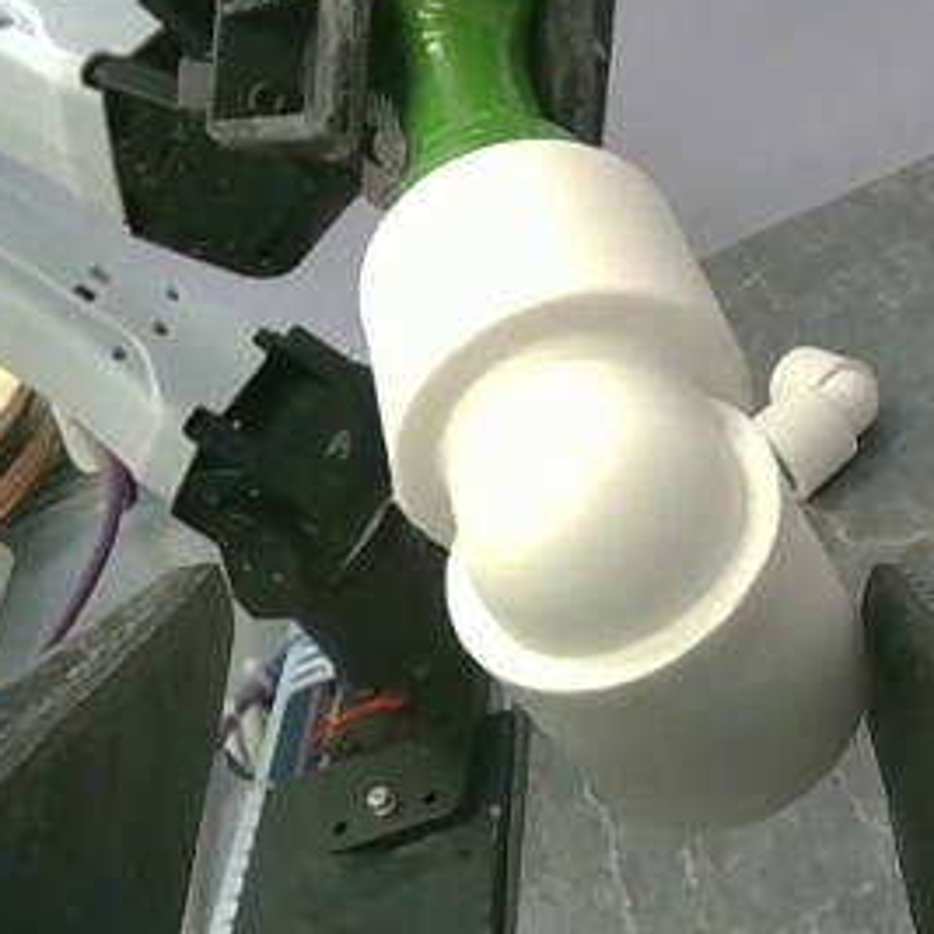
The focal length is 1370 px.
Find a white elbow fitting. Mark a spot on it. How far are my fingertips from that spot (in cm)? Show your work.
Where the fingertips would meet: at (546, 596), depth ≈ 14.9 cm
White elbow fitting: at (645, 585), depth ≈ 12.0 cm
Forward = object depth − fingertip depth = 12.0 − 14.9 = -2.9 cm
Right of the fingertips ≈ 0.9 cm
Down from the fingertips ≈ -0.5 cm
Total distance = √(forward² + right² + down²) = √((-2.9)² + 0.9² + (-0.5)²) = 3.1 cm
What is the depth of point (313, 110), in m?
0.207
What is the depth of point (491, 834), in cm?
48.7
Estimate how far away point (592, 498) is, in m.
0.118
